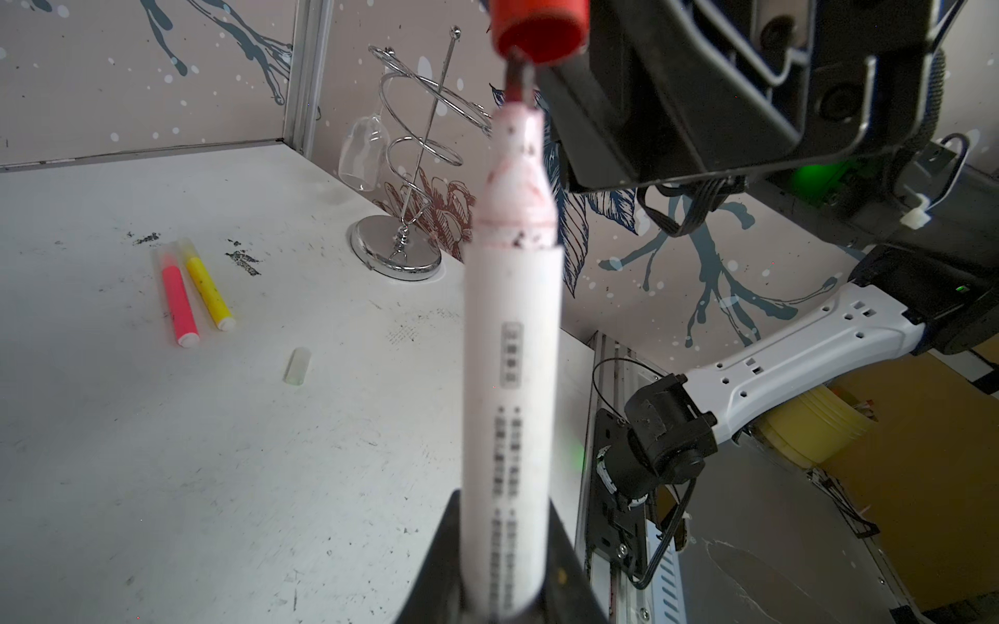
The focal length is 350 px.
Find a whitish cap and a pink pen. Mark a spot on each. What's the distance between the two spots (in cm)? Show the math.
Whitish cap: pixel (296, 366), depth ~ 36.4 cm
Pink pen: pixel (180, 302), depth ~ 34.2 cm
Gap across the image ~ 11.8 cm
Depth gap = 36.4 - 34.2 = 2.2 cm
Total distance = sqrt(gap across the image**2 + depth gap**2) = sqrt(11.8**2 + 2.2**2) = 12.0 cm
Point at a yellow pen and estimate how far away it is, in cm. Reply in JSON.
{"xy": [208, 292], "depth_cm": 36.3}
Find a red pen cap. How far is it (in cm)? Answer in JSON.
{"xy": [538, 24], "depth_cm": 5.5}
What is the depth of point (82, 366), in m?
0.281
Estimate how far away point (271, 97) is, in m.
0.652
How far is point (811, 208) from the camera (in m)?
0.188
